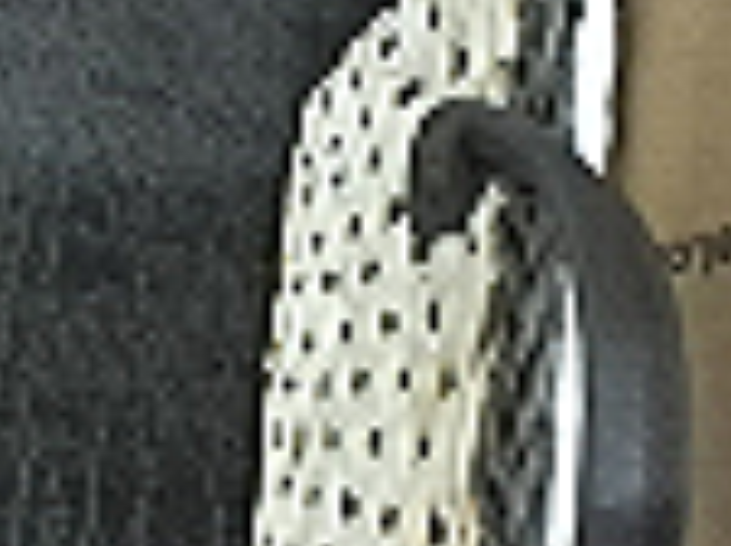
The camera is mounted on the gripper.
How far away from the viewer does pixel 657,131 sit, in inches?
6.7
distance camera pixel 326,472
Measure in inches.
9.5
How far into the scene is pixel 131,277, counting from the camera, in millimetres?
305
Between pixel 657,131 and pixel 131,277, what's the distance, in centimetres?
19.4
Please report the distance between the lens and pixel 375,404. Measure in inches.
8.6
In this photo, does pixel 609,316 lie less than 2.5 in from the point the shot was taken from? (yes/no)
no
